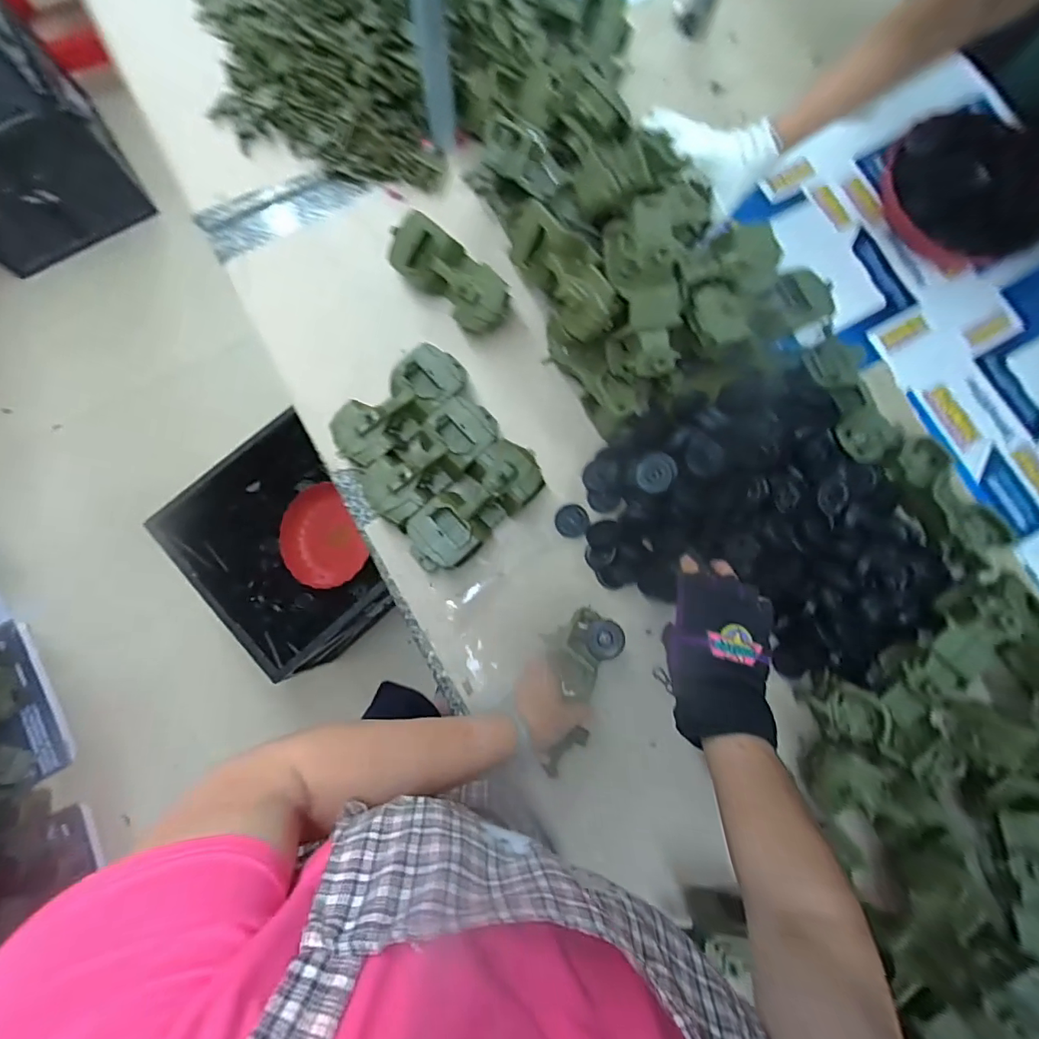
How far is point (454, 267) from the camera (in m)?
0.651
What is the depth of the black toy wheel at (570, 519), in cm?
66.6
